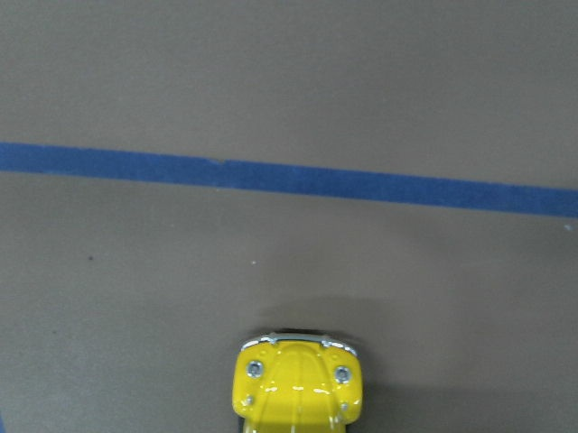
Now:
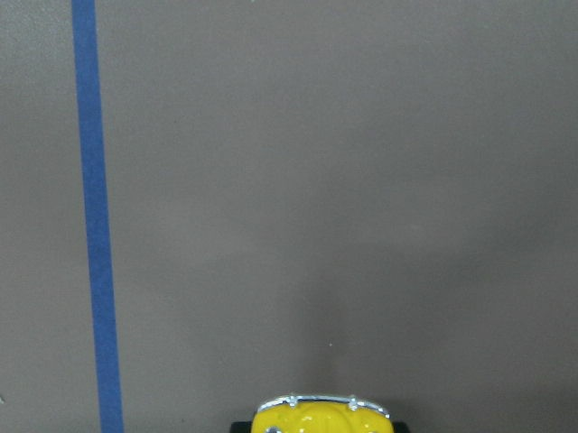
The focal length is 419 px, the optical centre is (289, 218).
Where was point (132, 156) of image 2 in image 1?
out of view
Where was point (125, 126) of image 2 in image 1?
out of view
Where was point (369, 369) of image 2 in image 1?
out of view
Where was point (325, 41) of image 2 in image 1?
out of view
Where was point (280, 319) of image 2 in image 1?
out of view
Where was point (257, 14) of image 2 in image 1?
out of view
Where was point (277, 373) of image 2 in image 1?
out of view
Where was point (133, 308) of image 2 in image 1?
out of view
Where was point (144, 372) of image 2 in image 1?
out of view
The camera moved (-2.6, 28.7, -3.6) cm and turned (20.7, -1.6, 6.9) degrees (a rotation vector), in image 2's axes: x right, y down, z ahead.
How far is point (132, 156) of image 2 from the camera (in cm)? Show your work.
Same point in image 1: out of view, so can't triangulate
Depth by eye ≈ 18.5 cm
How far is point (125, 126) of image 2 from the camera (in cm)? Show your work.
Same point in image 1: out of view, so can't triangulate
Depth by eye ≈ 18.5 cm
